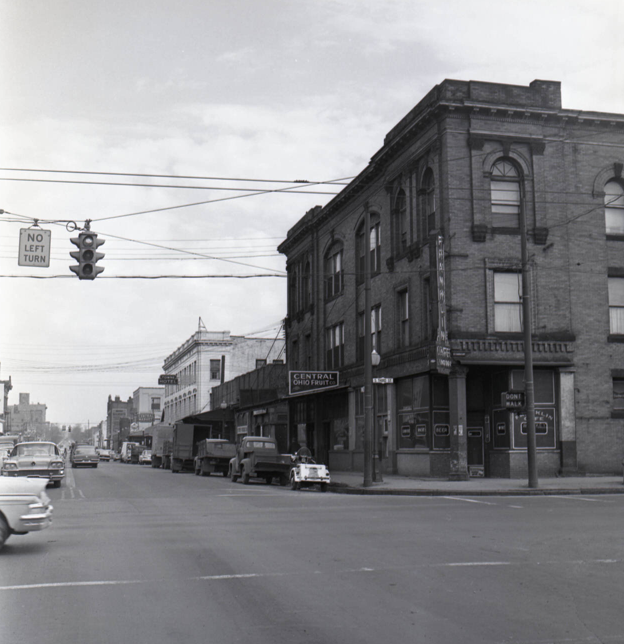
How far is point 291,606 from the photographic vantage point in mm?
8066

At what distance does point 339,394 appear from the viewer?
40938mm

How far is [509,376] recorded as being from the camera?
29063mm

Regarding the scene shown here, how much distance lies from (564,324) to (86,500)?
56.6 ft

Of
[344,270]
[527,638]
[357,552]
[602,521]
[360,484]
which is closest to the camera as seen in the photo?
[527,638]

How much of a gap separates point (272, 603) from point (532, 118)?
25.1 metres

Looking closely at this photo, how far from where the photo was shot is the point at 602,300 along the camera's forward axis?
29708 mm

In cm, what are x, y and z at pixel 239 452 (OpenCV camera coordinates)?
(-296, 529, 3329)

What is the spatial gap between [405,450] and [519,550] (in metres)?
19.8

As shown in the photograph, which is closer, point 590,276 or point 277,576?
point 277,576

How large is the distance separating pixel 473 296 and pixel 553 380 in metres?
4.10

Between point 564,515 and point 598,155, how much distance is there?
1780 centimetres

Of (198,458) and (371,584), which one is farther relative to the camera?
(198,458)

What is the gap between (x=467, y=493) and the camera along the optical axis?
77.0ft

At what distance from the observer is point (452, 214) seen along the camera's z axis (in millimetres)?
29031

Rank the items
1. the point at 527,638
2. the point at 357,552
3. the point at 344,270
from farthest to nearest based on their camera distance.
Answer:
the point at 344,270
the point at 357,552
the point at 527,638

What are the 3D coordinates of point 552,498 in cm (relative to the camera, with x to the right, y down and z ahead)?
(646, 473, 2196)

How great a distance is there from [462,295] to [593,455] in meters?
7.23

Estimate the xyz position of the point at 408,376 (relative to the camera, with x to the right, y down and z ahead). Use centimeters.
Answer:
(374, 211, 3181)

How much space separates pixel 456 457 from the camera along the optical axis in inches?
1101

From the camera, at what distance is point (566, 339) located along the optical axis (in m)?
28.9

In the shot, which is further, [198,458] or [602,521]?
[198,458]

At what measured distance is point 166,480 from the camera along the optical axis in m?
35.5
